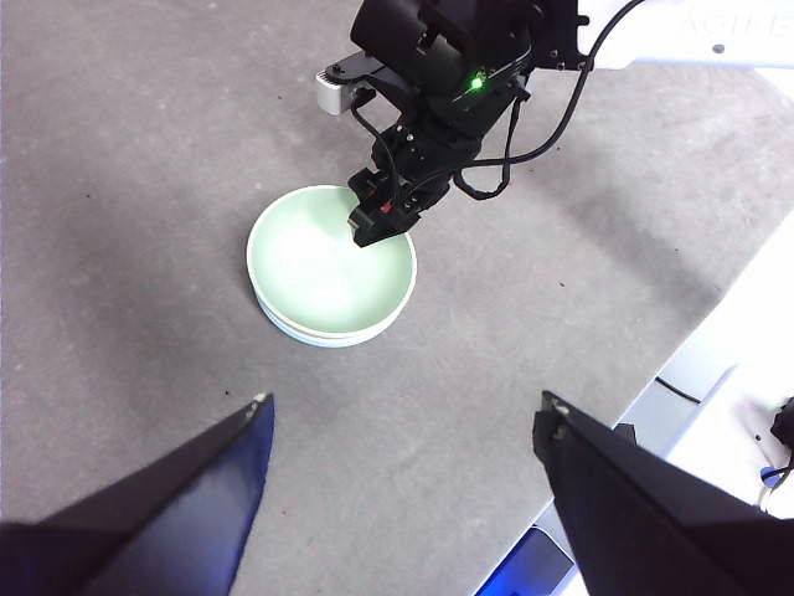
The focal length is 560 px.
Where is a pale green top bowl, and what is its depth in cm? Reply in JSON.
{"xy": [331, 288], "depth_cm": 53.9}
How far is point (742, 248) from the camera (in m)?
0.669
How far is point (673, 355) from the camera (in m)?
0.582
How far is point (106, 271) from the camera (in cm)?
51.9
